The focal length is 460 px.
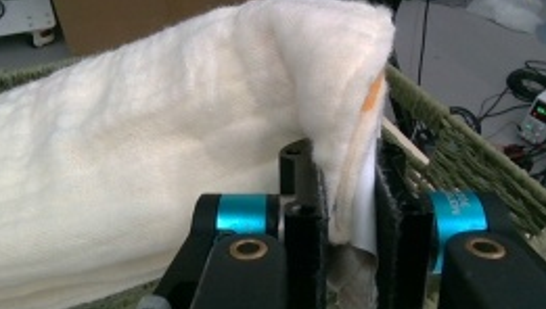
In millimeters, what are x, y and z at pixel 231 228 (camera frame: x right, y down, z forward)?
(-7, 13, 82)

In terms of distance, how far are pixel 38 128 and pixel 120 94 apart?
3.5cm

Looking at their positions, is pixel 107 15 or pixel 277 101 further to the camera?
pixel 107 15

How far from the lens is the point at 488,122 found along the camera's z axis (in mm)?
1531

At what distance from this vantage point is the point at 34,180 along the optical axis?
0.15 m

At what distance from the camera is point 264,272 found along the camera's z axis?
0.06 m

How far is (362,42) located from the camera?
10.6 cm

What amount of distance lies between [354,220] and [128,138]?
9.1 centimetres

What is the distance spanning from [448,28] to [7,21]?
69.93 inches

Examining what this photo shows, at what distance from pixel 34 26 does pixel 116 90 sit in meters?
1.76

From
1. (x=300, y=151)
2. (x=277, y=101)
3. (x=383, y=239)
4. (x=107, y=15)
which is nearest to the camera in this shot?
(x=383, y=239)

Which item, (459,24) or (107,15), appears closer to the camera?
(107,15)

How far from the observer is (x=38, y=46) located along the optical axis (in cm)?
172.5

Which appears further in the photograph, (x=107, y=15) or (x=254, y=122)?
(x=107, y=15)

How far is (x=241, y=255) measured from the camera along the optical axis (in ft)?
0.22

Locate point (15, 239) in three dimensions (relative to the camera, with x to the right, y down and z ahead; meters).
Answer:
(-0.079, 0.026, 0.142)

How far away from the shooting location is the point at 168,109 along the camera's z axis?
149 millimetres

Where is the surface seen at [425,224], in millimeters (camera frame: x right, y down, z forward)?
(26, 12, 75)

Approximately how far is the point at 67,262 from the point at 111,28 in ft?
5.39

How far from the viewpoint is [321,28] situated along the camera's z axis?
0.12 metres

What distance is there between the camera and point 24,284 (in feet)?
0.49

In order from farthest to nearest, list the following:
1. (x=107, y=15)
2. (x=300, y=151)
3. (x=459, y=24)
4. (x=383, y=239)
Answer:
(x=459, y=24) → (x=107, y=15) → (x=300, y=151) → (x=383, y=239)

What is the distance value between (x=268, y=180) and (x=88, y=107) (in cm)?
7.2
